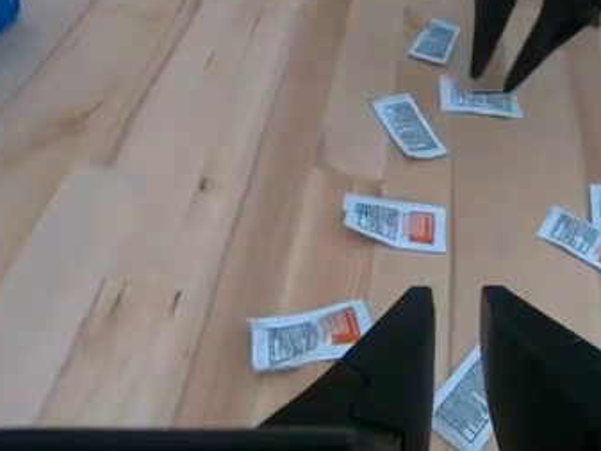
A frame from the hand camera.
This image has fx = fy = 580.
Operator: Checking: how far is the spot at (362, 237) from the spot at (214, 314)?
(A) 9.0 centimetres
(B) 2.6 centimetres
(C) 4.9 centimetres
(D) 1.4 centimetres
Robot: A
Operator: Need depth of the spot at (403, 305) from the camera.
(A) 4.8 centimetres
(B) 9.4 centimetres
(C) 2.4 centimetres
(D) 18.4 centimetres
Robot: B
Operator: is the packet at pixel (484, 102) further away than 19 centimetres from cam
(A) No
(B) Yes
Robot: B
